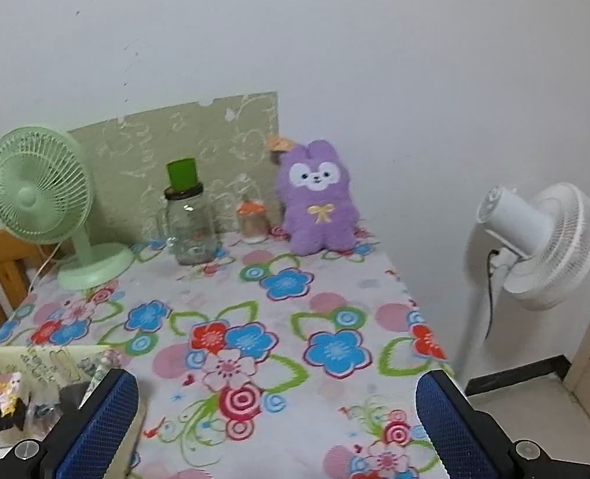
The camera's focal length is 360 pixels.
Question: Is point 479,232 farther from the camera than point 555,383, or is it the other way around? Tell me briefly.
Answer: point 555,383

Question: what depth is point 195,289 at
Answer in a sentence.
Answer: It's about 570 mm away.

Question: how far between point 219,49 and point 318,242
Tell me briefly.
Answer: Roughly 419 mm in a straight line.

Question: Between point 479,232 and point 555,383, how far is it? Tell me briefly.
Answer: Somewhere around 864 mm.

